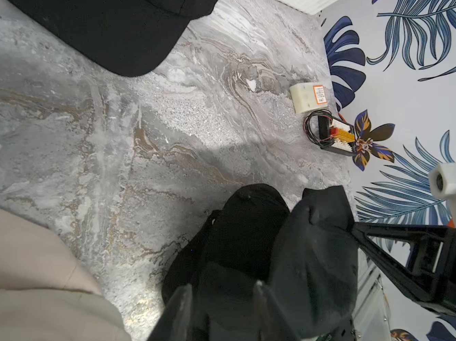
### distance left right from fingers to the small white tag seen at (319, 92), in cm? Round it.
My estimate is 19 centimetres to the right.

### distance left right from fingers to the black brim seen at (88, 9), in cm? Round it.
My estimate is 12 centimetres to the left.

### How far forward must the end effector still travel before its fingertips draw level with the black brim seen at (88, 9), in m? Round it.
Estimated 0.17 metres.

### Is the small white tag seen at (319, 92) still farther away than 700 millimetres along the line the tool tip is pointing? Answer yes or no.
No.

